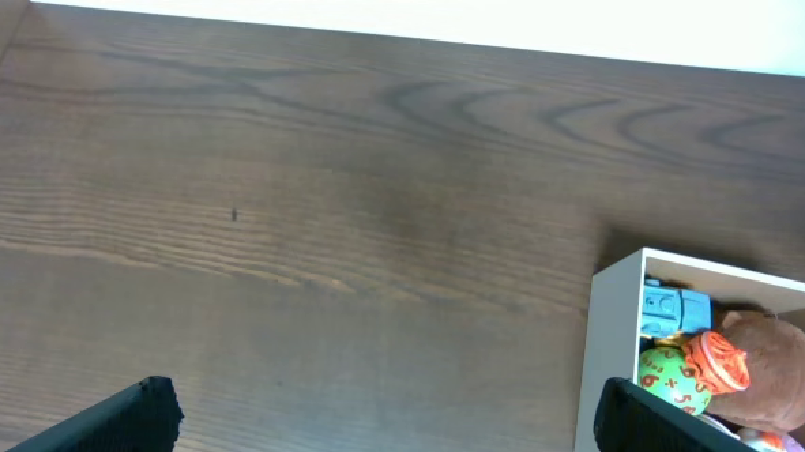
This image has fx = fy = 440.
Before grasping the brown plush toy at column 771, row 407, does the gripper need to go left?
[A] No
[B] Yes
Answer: [A] No
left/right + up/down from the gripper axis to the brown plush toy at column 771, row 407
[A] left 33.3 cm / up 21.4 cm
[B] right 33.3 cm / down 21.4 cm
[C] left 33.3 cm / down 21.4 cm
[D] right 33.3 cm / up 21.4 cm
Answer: [B] right 33.3 cm / down 21.4 cm
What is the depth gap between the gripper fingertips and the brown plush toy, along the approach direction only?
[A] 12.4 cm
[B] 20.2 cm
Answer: [B] 20.2 cm
